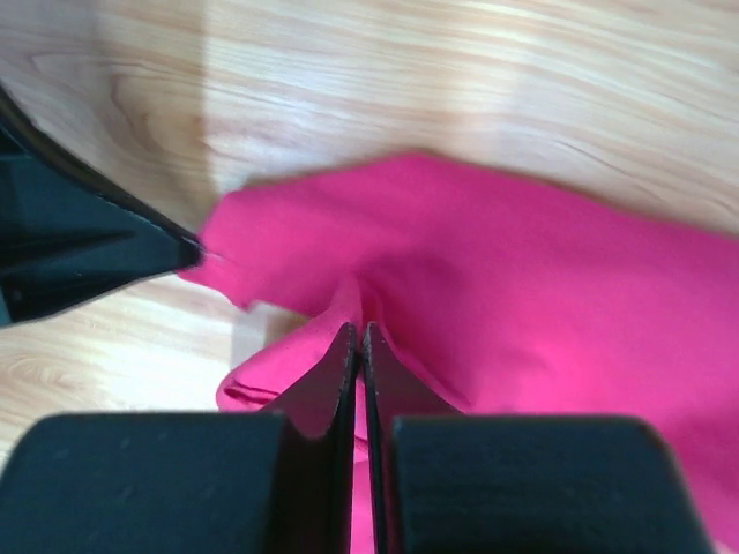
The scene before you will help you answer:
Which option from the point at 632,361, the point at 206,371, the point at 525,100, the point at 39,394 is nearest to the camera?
the point at 525,100

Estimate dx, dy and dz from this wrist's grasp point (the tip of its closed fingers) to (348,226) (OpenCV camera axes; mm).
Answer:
(-6, -41, 46)

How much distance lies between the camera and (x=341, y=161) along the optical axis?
0.654 ft

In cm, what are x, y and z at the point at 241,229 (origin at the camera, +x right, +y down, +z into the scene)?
(-5.6, -2.1, 20.3)

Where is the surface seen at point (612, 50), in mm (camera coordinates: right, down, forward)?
(92, -84, 165)

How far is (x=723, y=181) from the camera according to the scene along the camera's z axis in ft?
0.585

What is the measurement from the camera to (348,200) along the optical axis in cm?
19.4

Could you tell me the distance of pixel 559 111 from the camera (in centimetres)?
17.7

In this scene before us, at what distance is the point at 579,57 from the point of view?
0.549 feet

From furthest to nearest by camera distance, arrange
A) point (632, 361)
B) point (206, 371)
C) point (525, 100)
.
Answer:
point (206, 371)
point (632, 361)
point (525, 100)

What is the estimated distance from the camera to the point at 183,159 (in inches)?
8.30

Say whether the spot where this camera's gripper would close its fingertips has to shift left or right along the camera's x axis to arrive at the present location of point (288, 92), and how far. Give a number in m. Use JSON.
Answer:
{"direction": "left", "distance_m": 0.031}

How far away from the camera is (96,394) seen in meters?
0.294

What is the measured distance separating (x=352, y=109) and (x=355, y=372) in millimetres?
123

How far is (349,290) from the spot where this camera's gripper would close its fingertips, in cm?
5.0

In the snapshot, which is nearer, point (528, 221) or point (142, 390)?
point (528, 221)

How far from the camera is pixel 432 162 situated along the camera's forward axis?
0.619ft

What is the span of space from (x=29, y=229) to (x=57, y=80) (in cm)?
8.9

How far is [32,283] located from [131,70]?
3.96 inches

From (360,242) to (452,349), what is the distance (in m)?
0.067

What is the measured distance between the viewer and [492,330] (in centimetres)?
20.7

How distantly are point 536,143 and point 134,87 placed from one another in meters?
0.177

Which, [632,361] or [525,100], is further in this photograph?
[632,361]

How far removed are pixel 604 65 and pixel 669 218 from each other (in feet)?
0.232

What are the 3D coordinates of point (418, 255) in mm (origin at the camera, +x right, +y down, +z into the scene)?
(24, -8, 196)

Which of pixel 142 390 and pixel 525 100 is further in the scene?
pixel 142 390

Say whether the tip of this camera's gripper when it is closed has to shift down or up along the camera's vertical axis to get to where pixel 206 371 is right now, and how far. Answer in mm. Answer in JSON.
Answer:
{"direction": "down", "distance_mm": 38}
